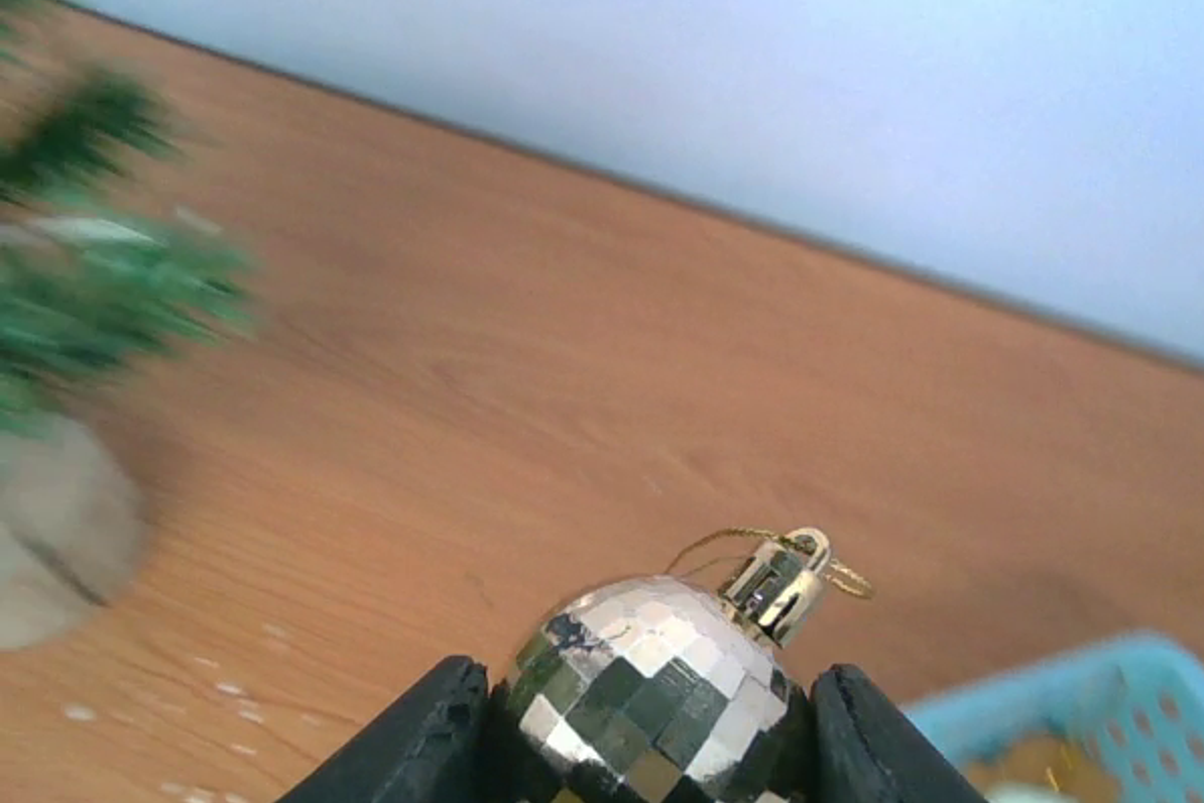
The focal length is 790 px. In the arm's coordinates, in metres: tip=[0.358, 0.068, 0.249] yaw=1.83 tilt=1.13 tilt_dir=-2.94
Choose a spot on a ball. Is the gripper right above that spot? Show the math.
Ball: pixel (648, 761)
Where the gripper would land: (656, 692)
Error right in the image ≈ -0.003 m
Error up in the image ≈ -0.012 m
Image right, in the arm's axes = (cos(yaw), sin(yaw)) = (cos(1.83), sin(1.83)) = (-0.256, 0.967)
Image up, in the arm's axes = (-sin(yaw), cos(yaw)) = (-0.967, -0.256)
Move = error right × image right + error up × image up = -0.003 × (-0.256, 0.967) + (-0.012) × (-0.967, -0.256) = (0.012, 0.000) m
Goal = tip + move = (0.358, 0.068) + (0.012, 0.000) = (0.370, 0.068) m
Distance to move = √(0.012² + 0.000²) = 0.012 m
Lined up (within 0.02 m)? 0.012 < 0.02, so yes
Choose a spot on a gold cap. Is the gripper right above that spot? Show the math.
Gold cap: pixel (773, 590)
Where the gripper would land: (656, 692)
Error right in the image ≈ 0.012 m
Error up in the image ≈ 0.008 m
Image right, in the arm's axes = (cos(yaw), sin(yaw)) = (cos(1.83), sin(1.83)) = (-0.256, 0.967)
Image up, in the arm's axes = (-sin(yaw), cos(yaw)) = (-0.967, -0.256)
Move = error right × image right + error up × image up = 0.012 × (-0.256, 0.967) + 0.008 × (-0.967, -0.256) = (-0.011, 0.010) m
Goal = tip + move = (0.358, 0.068) + (-0.011, 0.010) = (0.347, 0.078) m
Distance to move = √((-0.011)² + 0.010²) = 0.015 m
Lined up (within 0.02 m)? 0.015 < 0.02, so yes
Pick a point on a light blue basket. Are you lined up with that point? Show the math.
Light blue basket: pixel (1136, 699)
Where the gripper would land: (656, 692)
Error right in the image ≈ 0.200 m
Error up in the image ≈ 0.062 m
Image right, in the arm's axes = (cos(yaw), sin(yaw)) = (cos(1.83), sin(1.83)) = (-0.256, 0.967)
Image up, in the arm's axes = (-sin(yaw), cos(yaw)) = (-0.967, -0.256)
Move = error right × image right + error up × image up = 0.200 × (-0.256, 0.967) + 0.062 × (-0.967, -0.256) = (-0.111, 0.178) m
Goal = tip + move = (0.358, 0.068) + (-0.111, 0.178) = (0.247, 0.246) m
Distance to move = √((-0.111)² + 0.178²) = 0.210 m
Lined up (within 0.02 m)? 0.210 ≥ 0.02, so no
